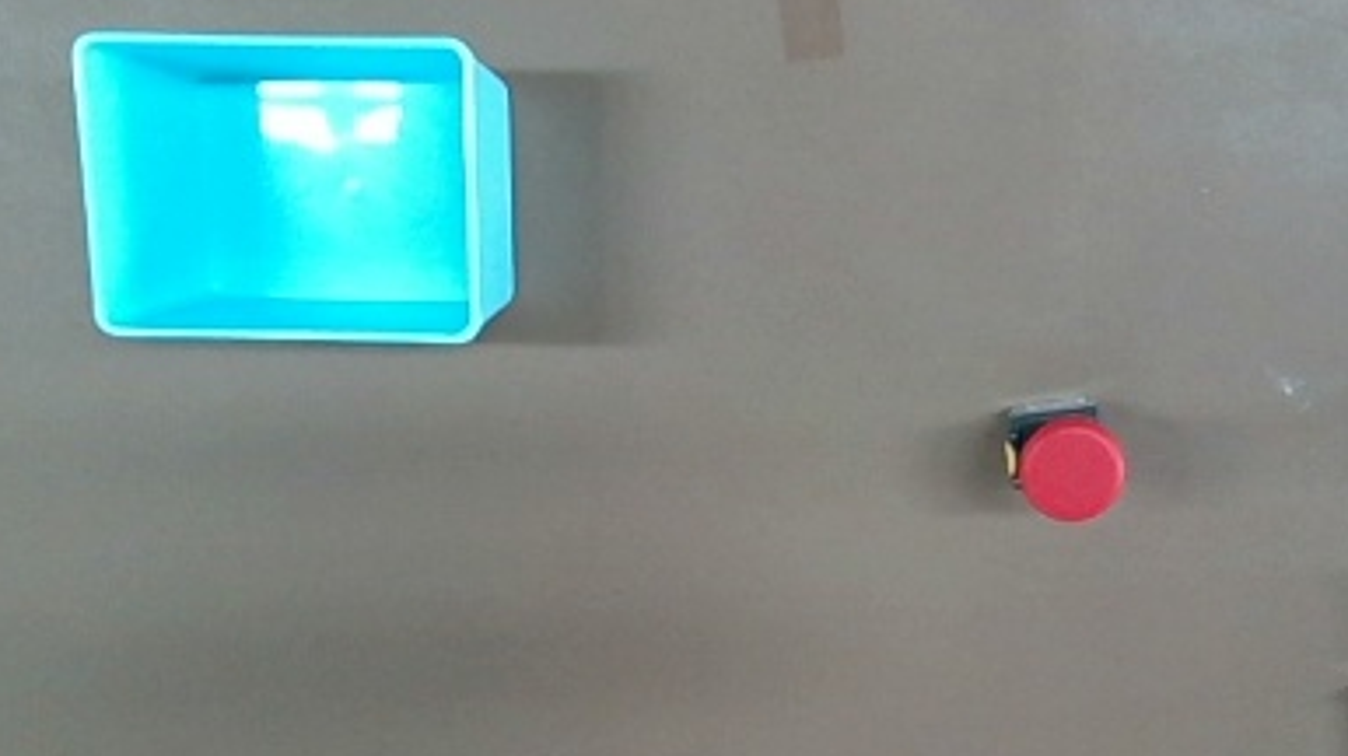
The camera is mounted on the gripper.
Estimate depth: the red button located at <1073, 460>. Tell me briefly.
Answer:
The red button located at <1073, 460> has a depth from the camera of 49.9 centimeters.
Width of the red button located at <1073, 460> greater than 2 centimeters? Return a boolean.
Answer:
true
